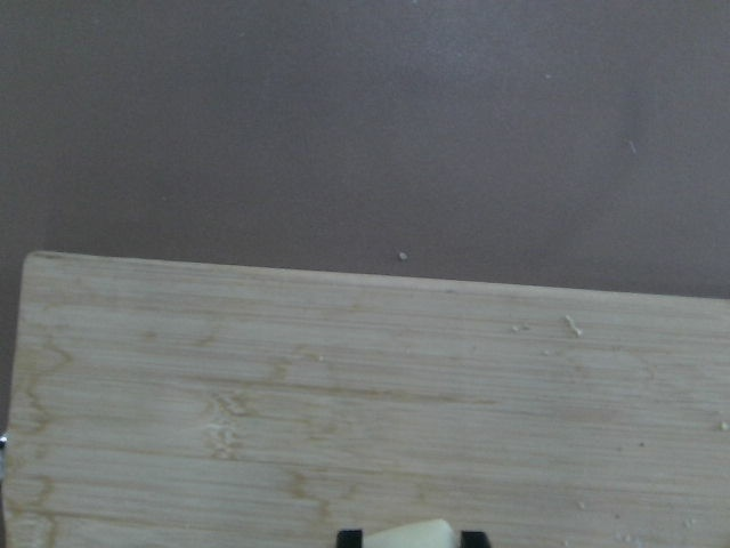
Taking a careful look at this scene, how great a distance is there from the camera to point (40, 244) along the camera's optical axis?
195 mm

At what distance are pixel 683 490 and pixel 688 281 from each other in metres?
0.072

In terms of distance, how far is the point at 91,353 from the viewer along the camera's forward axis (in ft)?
0.575

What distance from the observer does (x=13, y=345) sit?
7.55 inches

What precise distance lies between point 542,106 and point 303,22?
0.314ft

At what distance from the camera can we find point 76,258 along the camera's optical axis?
0.586 ft

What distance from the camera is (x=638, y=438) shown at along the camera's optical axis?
172mm

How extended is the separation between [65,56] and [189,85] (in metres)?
0.049

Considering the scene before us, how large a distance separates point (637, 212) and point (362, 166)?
4.06 inches

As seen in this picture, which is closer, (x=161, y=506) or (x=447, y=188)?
(x=161, y=506)

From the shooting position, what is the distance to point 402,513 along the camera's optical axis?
0.171 meters

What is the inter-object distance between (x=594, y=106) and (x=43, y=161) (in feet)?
0.683

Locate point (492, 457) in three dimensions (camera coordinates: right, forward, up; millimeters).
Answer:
(41, 172, -60)

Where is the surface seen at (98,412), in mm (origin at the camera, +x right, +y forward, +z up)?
(-88, 174, -46)

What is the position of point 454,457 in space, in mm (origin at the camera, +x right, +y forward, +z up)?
(29, 172, -60)

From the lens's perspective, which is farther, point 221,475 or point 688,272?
point 688,272

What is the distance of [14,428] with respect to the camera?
0.174 meters

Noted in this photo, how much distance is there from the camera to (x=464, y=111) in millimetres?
198

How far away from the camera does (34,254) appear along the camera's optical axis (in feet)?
0.587

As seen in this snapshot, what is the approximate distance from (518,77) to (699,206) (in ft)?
0.270
